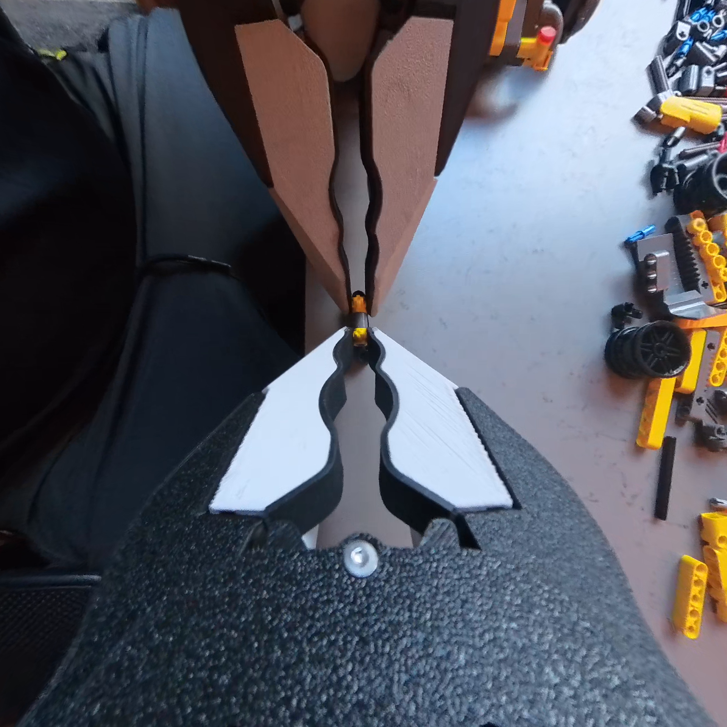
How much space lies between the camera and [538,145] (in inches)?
7.27

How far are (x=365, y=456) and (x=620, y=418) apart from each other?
5.88 inches

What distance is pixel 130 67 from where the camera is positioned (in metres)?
0.262

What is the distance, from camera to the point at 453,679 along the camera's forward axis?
0.040 metres

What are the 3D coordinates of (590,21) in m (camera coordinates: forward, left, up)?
(0.192, -0.143, 0.215)

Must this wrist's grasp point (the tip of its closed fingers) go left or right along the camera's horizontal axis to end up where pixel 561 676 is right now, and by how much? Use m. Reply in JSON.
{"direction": "right", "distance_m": 0.026}

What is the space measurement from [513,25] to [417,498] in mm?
229

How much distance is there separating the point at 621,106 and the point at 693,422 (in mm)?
198

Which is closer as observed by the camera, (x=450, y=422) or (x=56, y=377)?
(x=450, y=422)

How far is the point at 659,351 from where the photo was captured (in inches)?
6.45

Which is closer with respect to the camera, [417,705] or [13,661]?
[417,705]

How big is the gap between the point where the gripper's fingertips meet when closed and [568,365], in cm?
12.3

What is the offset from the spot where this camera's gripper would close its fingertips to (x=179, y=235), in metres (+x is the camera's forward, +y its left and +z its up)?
(0.103, 0.154, 0.094)

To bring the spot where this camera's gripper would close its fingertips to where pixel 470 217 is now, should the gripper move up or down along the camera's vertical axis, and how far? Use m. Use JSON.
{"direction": "up", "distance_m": 0.072}

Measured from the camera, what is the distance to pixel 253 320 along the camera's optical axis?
0.275 metres

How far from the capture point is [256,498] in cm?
6.5

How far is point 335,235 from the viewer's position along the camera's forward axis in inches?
4.80

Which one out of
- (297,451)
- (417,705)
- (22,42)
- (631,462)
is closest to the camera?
(417,705)

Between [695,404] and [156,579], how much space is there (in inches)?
9.96

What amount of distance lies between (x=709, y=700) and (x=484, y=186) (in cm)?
31.7

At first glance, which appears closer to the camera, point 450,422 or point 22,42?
point 450,422

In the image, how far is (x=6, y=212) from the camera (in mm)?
161

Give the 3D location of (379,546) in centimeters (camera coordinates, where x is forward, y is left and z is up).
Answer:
(5.5, -0.3, -3.3)

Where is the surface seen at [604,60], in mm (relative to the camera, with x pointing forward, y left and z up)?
(191, -151, 190)

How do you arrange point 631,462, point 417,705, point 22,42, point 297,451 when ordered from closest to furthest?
point 417,705 → point 297,451 → point 631,462 → point 22,42

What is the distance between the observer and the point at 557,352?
177 mm

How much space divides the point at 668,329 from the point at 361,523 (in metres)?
0.194
